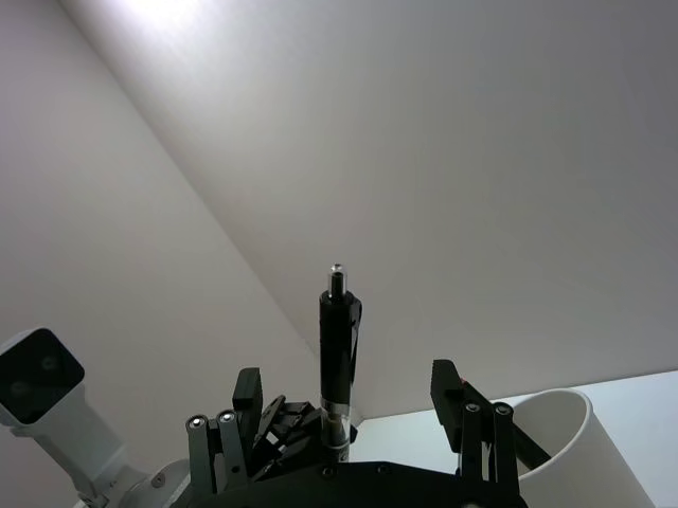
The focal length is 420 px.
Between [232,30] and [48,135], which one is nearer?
[232,30]

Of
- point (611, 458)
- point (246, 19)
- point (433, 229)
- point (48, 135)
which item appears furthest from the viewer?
point (48, 135)

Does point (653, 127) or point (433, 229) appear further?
point (433, 229)

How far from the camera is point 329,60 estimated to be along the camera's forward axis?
523mm

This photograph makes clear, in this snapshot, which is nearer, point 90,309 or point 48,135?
point 90,309

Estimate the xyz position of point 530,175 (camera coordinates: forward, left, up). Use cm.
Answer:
(41.5, -19.3, 7.9)

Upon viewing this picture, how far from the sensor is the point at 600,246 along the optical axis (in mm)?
402

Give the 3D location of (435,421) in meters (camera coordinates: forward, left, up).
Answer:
(0.684, -0.163, -0.276)

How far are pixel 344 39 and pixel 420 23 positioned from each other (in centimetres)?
10.7

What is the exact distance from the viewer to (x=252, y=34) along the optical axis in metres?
0.600

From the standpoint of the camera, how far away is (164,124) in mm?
942

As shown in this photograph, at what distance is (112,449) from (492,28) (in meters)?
0.448

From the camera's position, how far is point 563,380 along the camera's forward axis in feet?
1.680

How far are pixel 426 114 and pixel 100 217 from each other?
720 mm

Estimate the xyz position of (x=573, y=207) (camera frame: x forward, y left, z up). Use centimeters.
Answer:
(40.1, -22.9, 4.5)

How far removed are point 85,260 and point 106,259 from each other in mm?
38

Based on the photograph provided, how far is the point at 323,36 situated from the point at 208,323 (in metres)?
0.628

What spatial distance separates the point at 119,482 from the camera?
270mm

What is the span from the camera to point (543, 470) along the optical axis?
0.734 feet

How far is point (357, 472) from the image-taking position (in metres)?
0.116

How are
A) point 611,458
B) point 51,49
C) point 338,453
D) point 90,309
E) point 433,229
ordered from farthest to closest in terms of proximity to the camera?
point 51,49, point 90,309, point 433,229, point 611,458, point 338,453

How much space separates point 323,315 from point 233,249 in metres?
0.884

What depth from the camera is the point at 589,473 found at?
22.5 cm
